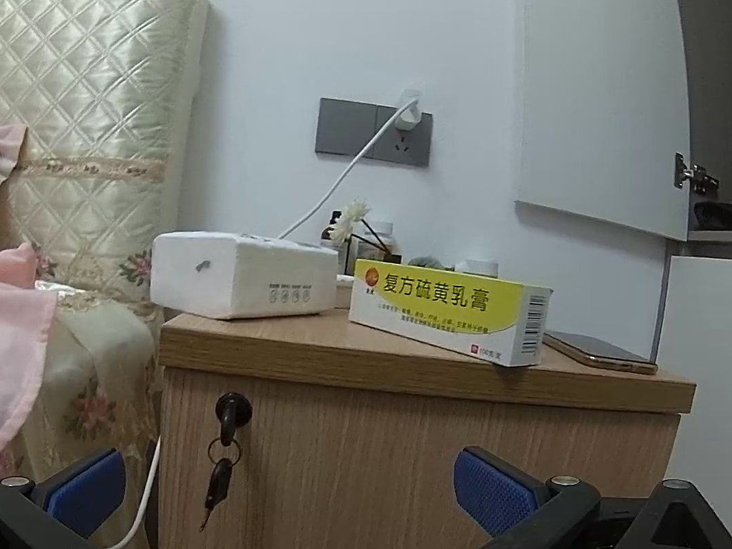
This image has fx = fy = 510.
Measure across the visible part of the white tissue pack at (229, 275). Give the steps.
Actual span ≈ 15.5 cm
Endpoints: (152, 270), (337, 284)
Span in the image = √((337 − 152)² + (284 − 270)²) = 186 px
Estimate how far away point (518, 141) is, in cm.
69.3
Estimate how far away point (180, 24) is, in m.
0.603
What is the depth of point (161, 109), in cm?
60.6
